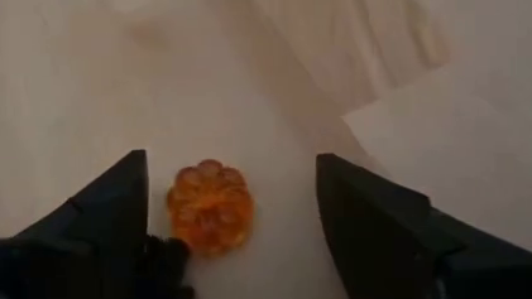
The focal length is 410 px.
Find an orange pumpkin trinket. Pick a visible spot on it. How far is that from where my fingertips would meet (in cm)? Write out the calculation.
Where the fingertips would meet: at (252, 176), depth ≈ 11.0 cm
Orange pumpkin trinket: at (211, 207), depth ≈ 10.6 cm
Ahead = object depth − fingertip depth = 10.6 − 11.0 = -0.4 cm
Right of the fingertips ≈ -1.1 cm
Down from the fingertips ≈ 0.8 cm
Straight-line distance = √(ahead² + right² + down²) = √((-0.4)² + (-1.1)² + 0.8²) = 1.4 cm
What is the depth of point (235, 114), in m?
0.130
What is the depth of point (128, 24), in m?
0.158
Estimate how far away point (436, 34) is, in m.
0.131
